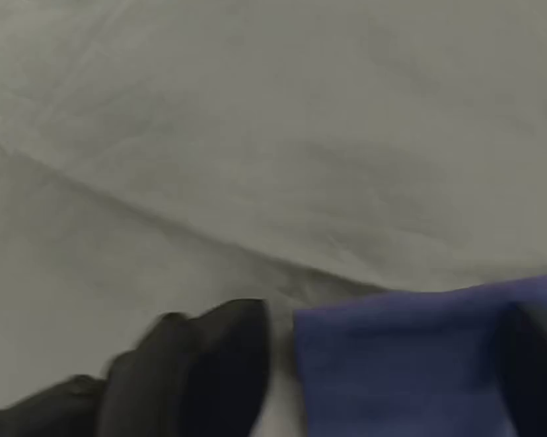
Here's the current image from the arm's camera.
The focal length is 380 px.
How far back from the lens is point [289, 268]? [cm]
12.1 cm

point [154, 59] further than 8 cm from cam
yep

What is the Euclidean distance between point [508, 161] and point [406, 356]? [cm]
7.5 cm

